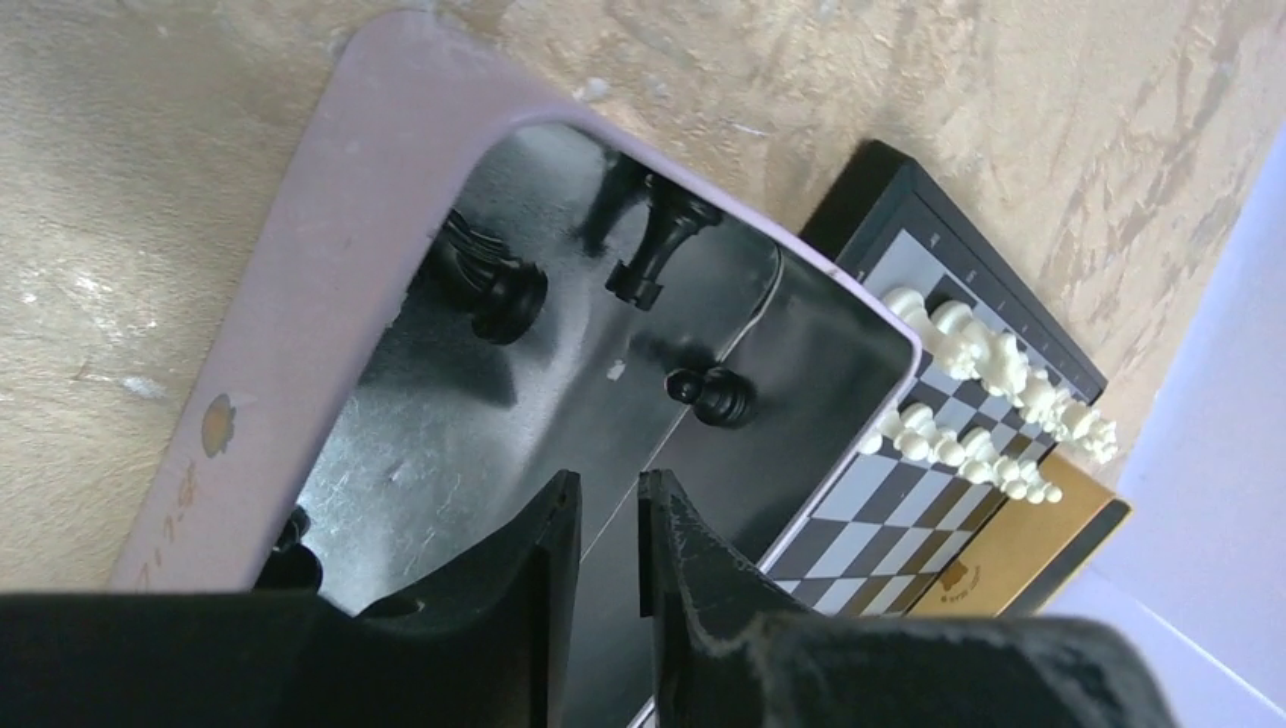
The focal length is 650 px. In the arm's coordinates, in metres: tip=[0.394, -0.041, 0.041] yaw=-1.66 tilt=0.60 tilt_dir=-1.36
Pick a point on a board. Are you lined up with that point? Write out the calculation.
Board: at (900, 514)
Where the gripper would land if it went straight down: (567, 418)
Gap right in the image ~ 0.146 m
Gap up in the image ~ -0.117 m
Image right, in the arm's axes = (cos(yaw), sin(yaw)) = (cos(-1.66), sin(-1.66)) = (-0.089, -0.996)
Image up, in the arm's axes = (-sin(yaw), cos(yaw)) = (0.996, -0.089)
Move = gap right * image right + gap up * image up = 0.146 * (-0.089, -0.996) + (-0.117) * (0.996, -0.089) = (-0.130, -0.135) m
Target = tip + move = (0.394, -0.041) + (-0.130, -0.135) = (0.264, -0.176) m
Length of the move = sqrt((-0.130)**2 + (-0.135)**2) = 0.187 m
Lined up (within 0.02 m)? 0.187 >= 0.02, so no
